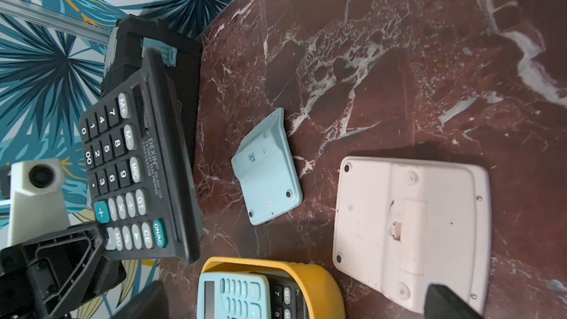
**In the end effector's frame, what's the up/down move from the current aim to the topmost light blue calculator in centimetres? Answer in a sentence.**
The up/down offset of the topmost light blue calculator from the tool axis, in the gripper frame, is 25.0 cm down.

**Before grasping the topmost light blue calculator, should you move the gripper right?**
nope

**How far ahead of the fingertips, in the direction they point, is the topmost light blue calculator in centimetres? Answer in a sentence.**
Moving straight along its axis, the tool tip reaches the level of the topmost light blue calculator after 17.2 cm.

